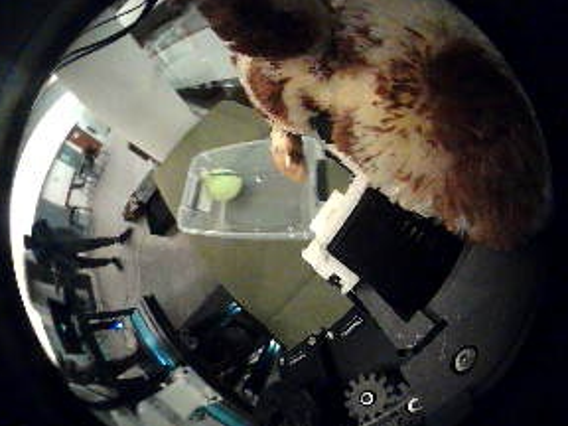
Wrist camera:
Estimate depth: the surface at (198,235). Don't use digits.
Sixty-two centimetres.
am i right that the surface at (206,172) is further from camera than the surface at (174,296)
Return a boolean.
False
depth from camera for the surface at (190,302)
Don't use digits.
One hundred centimetres.
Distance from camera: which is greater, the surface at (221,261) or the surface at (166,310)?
The surface at (166,310).
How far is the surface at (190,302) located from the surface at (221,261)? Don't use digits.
Eighty-nine centimetres.
